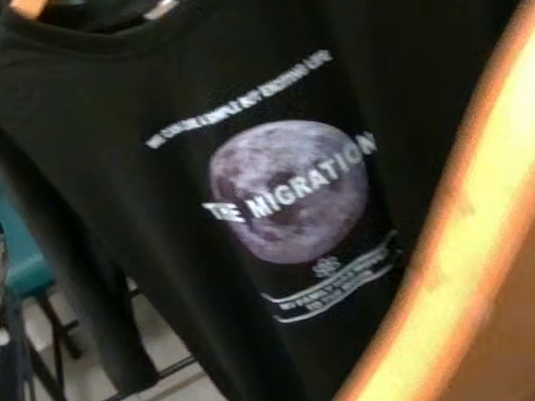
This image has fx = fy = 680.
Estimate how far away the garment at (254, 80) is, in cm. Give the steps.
Actual span ≈ 28.7 cm
Edge pixels: (97, 4), (440, 171)
Span in pixels = √((440 − 97)² + (171 − 4)²) = 381 px
Depth = focal length × actual span / span in pixels = 680 × 28.7 / 381 = 51.2 cm
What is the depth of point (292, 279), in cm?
57.0
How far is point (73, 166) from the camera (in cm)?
51.3
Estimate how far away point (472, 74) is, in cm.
49.6
